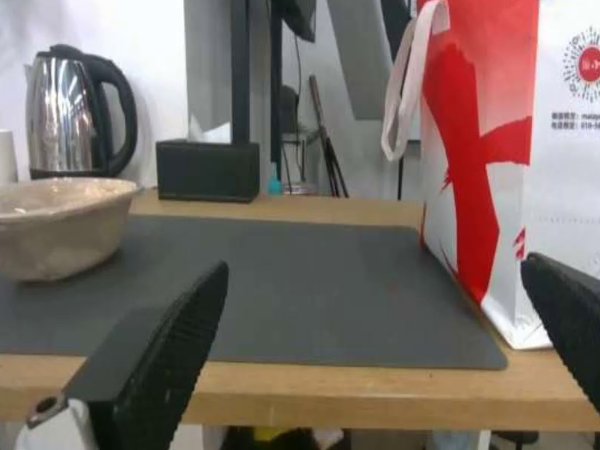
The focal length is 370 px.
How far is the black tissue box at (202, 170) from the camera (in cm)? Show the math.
True size ~ 21.8 cm
Endpoints: (156, 169), (259, 173)
Apparent size = sqrt((259 - 156)**2 + (173 - 169)**2) = 103 px
Depth = focal length * true size / apparent size = 370 * 21.8 / 103 = 78.3 cm
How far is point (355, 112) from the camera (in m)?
2.219
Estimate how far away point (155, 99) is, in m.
0.876
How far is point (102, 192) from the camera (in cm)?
50.9
